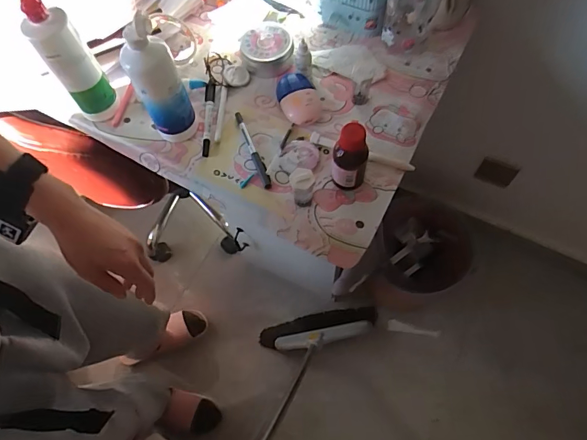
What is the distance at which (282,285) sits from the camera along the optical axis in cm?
123.0

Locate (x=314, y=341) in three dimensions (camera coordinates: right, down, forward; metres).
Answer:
(0.056, 0.325, 1.110)

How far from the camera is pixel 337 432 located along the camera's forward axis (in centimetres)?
112.3

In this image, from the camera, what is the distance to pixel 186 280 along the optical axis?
133.6 cm

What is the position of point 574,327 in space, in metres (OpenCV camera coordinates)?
(0.793, 0.303, 1.167)

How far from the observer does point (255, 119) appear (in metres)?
0.613

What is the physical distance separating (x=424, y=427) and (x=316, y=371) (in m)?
0.319

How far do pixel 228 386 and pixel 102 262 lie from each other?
0.863 metres

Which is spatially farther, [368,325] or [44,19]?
[368,325]

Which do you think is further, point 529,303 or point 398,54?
point 529,303

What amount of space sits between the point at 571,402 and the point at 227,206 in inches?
44.08

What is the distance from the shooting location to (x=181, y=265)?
1348 mm

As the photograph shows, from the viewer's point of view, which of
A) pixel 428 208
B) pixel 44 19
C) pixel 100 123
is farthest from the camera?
pixel 428 208

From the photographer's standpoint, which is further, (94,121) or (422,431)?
(422,431)

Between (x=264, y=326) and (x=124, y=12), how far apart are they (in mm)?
877

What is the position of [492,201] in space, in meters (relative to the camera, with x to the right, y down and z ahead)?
(0.577, -0.052, 1.204)

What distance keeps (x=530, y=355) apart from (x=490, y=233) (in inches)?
14.03

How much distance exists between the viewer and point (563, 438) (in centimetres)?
109.5

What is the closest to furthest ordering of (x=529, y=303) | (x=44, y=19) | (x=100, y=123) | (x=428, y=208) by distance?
1. (x=44, y=19)
2. (x=100, y=123)
3. (x=428, y=208)
4. (x=529, y=303)

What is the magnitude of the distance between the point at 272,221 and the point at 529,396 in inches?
39.58

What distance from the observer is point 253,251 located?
1.260 m

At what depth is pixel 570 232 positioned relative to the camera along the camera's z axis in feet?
3.843

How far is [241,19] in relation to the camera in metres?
0.684
